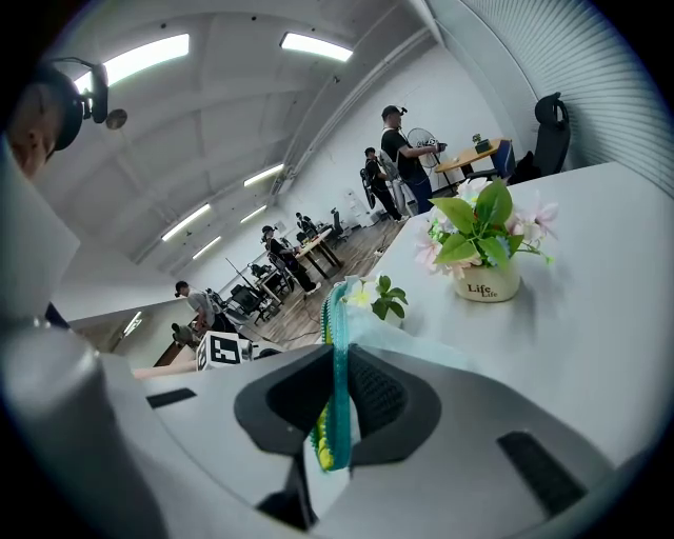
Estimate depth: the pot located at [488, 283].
Around 20.0 centimeters.
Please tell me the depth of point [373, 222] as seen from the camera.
Around 441.5 centimeters.
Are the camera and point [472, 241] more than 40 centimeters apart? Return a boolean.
False
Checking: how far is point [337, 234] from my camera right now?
Around 474.0 centimeters.
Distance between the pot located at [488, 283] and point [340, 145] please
Around 466.3 centimeters.
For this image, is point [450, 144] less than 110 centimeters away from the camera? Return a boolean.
False
